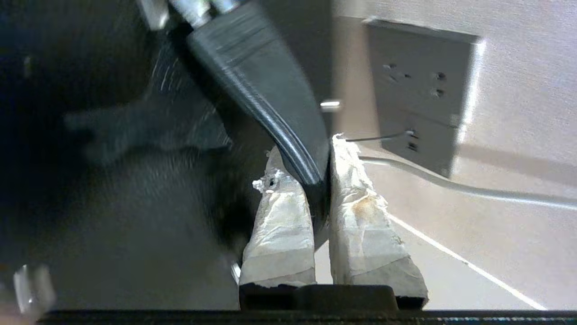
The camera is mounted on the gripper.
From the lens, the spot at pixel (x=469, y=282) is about 17.6 in away.
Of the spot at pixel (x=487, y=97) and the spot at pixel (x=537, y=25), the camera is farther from the spot at pixel (x=487, y=97).
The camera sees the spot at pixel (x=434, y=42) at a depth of 8.2 in.
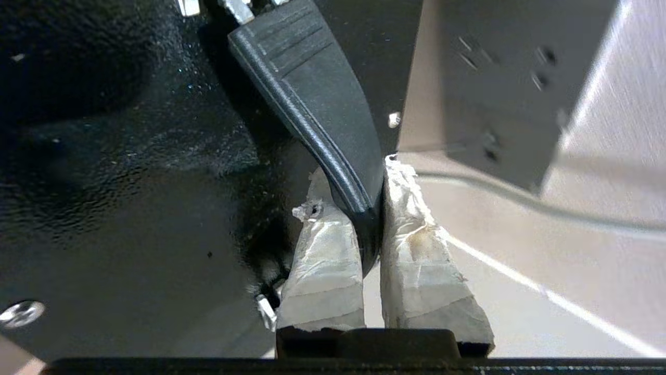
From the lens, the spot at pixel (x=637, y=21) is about 5.8 in away.
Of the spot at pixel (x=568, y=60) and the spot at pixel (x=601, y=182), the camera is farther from the spot at pixel (x=601, y=182).
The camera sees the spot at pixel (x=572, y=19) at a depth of 6.3 in.
